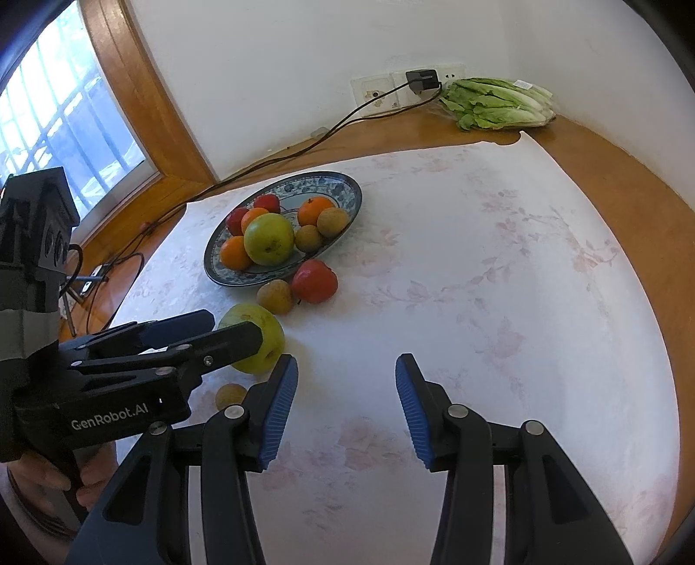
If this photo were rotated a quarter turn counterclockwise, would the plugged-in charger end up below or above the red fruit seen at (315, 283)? above
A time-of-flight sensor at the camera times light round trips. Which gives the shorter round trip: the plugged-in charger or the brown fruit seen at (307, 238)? the brown fruit
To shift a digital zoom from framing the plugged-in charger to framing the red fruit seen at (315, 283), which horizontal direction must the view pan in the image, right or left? left
